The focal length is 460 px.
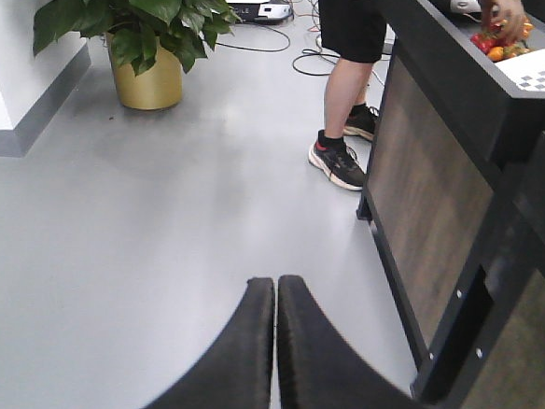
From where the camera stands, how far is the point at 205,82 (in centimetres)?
237.1

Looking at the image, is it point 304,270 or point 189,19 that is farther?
point 189,19

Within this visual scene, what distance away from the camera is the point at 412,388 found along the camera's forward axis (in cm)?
109.8

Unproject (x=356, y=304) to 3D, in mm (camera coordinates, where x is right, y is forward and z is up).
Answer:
(235, 1291, -278)

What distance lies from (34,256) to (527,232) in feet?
4.216

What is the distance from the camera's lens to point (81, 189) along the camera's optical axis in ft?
5.361

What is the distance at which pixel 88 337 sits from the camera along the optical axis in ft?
3.834

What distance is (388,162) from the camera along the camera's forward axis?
1296mm

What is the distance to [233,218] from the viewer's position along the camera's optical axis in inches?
61.10

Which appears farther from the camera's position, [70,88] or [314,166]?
[70,88]

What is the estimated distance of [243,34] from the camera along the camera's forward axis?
295.2 cm

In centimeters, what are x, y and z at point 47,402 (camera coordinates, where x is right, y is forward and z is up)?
(-49.4, 103.6, -43.5)

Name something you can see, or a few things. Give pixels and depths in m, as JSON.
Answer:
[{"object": "grey floor", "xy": [115, 231], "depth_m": 1.475}]

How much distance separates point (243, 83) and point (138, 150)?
2.563 feet

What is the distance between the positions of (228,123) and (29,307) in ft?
3.682

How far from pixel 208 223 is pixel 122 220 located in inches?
10.90

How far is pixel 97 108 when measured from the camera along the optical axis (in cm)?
209.9

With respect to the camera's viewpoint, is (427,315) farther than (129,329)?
No
